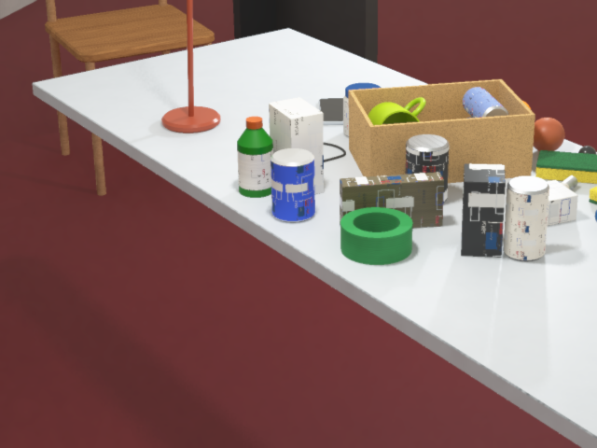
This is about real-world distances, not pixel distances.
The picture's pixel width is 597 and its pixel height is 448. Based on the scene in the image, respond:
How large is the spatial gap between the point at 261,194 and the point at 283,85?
609 millimetres

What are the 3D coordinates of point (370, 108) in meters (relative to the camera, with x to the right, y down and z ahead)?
(0.138, -0.220, 2.439)

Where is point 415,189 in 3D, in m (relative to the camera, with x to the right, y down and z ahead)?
(0.194, -0.056, 2.114)

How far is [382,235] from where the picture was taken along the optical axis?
79.17 inches

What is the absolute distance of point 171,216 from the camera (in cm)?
384.0

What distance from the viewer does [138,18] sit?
13.536 feet

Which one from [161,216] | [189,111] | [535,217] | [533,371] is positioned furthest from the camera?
[161,216]

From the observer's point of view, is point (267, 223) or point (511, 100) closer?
point (267, 223)

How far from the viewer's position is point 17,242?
3695mm

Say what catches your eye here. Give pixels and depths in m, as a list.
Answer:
- can [482,104]: 2.339 m

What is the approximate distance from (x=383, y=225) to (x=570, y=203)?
12.65 inches

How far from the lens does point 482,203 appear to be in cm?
200.5

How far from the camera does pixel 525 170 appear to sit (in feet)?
7.638

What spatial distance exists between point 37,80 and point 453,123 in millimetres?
3062

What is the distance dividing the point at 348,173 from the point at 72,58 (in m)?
3.132

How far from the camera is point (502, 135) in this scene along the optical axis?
229.1 centimetres

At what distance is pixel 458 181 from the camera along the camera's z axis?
2316 mm

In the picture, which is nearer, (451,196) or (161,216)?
(451,196)
